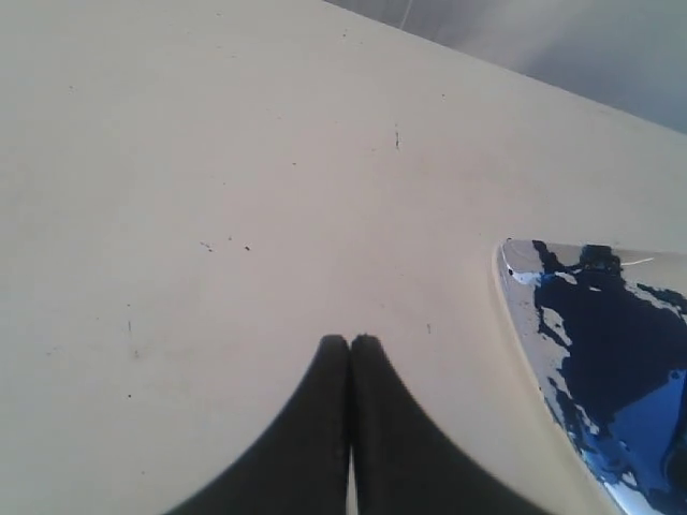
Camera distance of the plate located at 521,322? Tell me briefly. The camera is 13.4 inches from the plate located at 521,322.
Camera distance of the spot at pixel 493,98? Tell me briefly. The camera is 23.0 inches from the spot at pixel 493,98.
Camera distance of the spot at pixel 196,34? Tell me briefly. The camera is 18.4 inches from the spot at pixel 196,34.
